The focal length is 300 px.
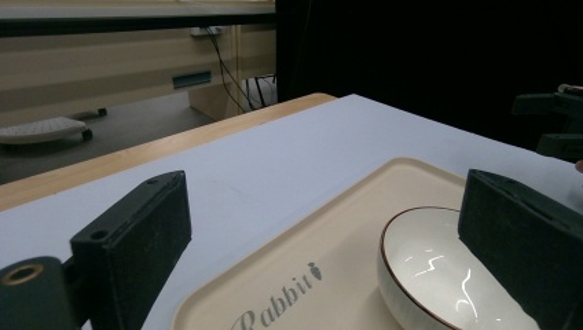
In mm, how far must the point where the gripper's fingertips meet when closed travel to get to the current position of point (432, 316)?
121

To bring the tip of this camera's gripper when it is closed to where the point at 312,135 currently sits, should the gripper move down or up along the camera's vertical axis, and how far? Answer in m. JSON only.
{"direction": "up", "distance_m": 0.058}

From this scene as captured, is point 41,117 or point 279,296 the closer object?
point 279,296

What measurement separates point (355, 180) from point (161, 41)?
125.1 centimetres

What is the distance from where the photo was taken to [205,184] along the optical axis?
372 mm

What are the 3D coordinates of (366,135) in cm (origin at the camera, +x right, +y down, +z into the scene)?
(13.0, -5.2, 52.2)

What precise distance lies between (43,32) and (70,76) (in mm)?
379

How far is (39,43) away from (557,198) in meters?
1.47

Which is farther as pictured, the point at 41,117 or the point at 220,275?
the point at 41,117

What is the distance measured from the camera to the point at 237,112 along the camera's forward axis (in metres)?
1.79

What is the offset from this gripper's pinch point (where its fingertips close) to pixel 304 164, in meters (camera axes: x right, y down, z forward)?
(0.009, -0.009, 0.314)

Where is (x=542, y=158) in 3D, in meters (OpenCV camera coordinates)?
(0.410, -0.011, 0.484)

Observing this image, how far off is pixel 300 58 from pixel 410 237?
1.27 meters

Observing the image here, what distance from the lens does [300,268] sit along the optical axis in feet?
0.89

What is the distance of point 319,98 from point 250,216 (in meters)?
0.47

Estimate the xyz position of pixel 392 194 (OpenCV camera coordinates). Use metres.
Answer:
(0.127, 0.037, 0.377)

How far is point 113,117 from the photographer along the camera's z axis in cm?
186.9

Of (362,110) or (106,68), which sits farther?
(106,68)

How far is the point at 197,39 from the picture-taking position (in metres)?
1.41

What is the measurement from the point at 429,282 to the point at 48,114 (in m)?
1.42

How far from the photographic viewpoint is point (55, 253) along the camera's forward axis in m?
0.27

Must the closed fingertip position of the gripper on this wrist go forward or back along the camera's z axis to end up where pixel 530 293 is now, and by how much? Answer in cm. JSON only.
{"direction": "back", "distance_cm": 4.3}

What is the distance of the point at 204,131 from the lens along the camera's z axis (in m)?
0.53

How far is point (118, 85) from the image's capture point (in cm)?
127.3

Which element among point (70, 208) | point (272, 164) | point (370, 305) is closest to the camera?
point (370, 305)

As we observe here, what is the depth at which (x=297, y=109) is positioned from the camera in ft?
2.12

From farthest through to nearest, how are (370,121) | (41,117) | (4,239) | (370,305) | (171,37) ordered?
(171,37)
(41,117)
(370,121)
(4,239)
(370,305)
